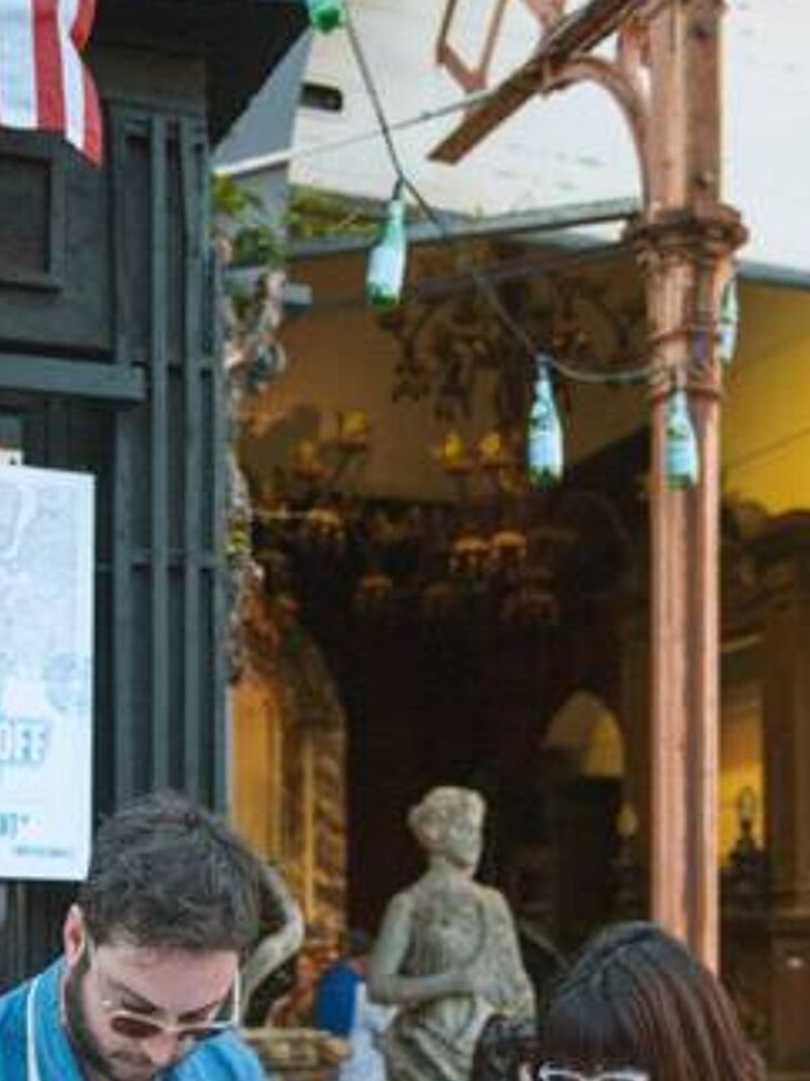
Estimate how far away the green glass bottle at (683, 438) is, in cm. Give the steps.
Opposite edges: (681, 387), (681, 488)
True size ≈ 33.8 cm
Size in the image = 488 - 387 = 101 px
Focal length ≈ 1940 px
Depth = focal length × true size / size in the image = 1940 × 33.8 / 101 = 649.2 cm
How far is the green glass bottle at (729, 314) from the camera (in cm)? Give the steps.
Opposite edges: (729, 276), (728, 366)
True size ≈ 32.8 cm
Size in the image = √((729 - 728)² + (366 - 276)²) = 90 px
Depth = focal length × true size / size in the image = 1940 × 32.8 / 90 = 707.0 cm
